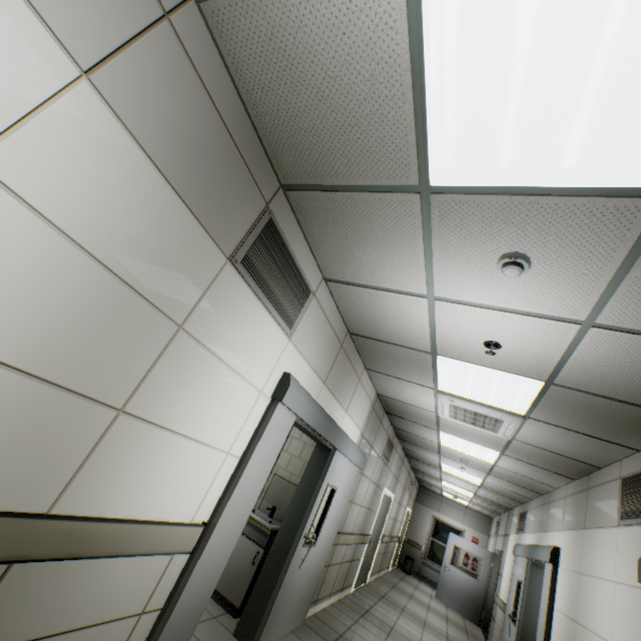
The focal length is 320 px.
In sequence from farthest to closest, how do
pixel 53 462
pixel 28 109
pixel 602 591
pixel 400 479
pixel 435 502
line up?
1. pixel 435 502
2. pixel 400 479
3. pixel 602 591
4. pixel 53 462
5. pixel 28 109

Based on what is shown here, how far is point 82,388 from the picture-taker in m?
1.41

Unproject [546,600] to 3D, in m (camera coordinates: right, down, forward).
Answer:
(3.22, 3.99, 4.57)

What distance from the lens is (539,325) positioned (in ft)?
7.50

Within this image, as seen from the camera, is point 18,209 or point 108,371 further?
point 108,371

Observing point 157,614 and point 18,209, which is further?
point 157,614

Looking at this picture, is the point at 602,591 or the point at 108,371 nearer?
the point at 108,371

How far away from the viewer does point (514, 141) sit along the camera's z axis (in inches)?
54.6

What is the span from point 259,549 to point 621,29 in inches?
199

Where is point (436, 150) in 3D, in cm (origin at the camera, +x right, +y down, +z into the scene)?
(56, -83, 156)

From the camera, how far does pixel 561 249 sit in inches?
67.8

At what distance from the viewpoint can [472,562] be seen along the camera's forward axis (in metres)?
12.8

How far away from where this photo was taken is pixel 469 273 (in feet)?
7.09

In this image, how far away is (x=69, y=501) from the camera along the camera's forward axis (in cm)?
146

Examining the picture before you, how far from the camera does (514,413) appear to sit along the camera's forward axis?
372 cm

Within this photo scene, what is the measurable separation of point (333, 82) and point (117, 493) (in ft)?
7.55

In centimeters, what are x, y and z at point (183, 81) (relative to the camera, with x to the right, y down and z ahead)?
(-64, -113, 151)

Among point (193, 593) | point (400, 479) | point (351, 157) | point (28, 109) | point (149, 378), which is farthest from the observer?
point (400, 479)

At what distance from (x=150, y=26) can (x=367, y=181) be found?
3.94 ft

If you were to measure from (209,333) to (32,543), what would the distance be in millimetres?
1176

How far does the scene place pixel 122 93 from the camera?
130cm

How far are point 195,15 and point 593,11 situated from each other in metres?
1.58

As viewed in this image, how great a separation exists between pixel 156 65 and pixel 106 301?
3.45 ft
